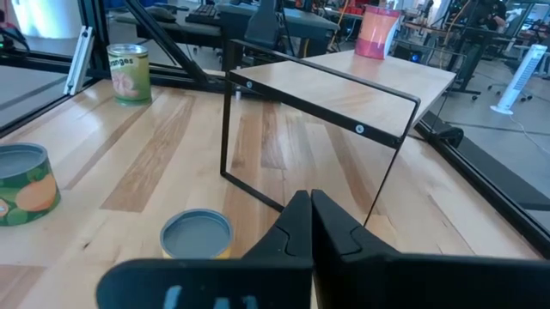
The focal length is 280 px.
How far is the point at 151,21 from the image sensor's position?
60.5 centimetres

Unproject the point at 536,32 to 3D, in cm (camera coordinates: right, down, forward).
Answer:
(329.6, -159.4, 353.1)

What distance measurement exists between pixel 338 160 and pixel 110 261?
0.347 meters

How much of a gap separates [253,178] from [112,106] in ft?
1.079

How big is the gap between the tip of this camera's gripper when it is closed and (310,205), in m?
0.020

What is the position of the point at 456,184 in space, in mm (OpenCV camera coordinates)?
(297, 46, 460)

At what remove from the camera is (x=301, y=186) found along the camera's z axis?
39.6 centimetres

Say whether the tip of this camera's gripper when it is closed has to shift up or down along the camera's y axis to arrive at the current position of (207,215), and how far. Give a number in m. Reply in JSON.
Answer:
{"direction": "down", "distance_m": 0.041}

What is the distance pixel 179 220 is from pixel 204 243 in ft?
0.121

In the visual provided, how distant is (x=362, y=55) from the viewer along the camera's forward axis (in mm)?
532

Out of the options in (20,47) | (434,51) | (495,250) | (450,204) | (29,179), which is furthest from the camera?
(434,51)

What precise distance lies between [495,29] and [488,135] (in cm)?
146.3

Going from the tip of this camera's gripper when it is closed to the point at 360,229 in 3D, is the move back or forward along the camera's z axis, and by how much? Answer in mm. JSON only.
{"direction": "back", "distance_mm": 38}

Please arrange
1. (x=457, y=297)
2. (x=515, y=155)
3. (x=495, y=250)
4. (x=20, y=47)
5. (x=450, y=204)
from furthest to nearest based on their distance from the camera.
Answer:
(x=515, y=155), (x=20, y=47), (x=450, y=204), (x=495, y=250), (x=457, y=297)

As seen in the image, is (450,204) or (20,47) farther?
(20,47)

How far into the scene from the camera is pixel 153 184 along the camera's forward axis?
35.5 cm

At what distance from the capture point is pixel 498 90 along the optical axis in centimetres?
425.6

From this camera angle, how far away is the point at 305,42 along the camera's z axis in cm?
114.7

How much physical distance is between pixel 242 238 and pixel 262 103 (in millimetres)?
400

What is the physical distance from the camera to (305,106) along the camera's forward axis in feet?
0.897

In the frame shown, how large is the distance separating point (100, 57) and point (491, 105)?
4.740 meters

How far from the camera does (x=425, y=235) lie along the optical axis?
0.347 meters

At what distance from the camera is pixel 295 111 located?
628 mm

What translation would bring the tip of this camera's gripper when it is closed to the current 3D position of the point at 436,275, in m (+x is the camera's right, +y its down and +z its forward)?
(0.009, -0.004, -0.075)

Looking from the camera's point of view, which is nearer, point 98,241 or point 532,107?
point 98,241

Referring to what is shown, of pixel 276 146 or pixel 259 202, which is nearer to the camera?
pixel 259 202

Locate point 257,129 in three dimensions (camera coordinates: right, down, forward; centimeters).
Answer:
(-3.8, -5.3, 52.9)
